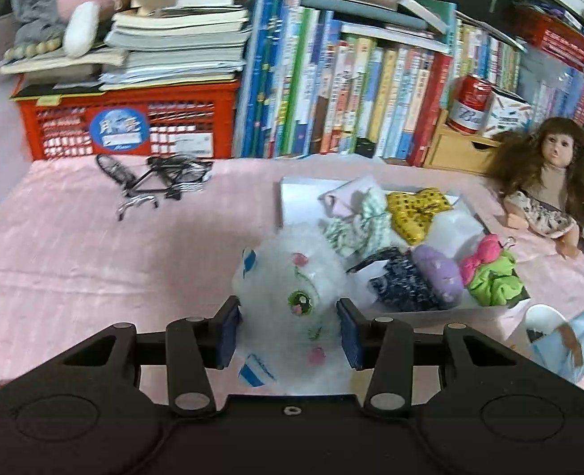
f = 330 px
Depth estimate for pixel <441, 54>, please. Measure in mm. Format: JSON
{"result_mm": 476}
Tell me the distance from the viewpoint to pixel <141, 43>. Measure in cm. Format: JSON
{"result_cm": 36.8}
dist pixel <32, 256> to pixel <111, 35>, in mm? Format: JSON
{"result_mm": 312}
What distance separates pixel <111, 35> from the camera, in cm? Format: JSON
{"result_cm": 34.8}
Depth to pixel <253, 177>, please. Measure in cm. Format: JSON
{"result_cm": 50.1}
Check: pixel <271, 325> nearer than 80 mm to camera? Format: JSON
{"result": false}
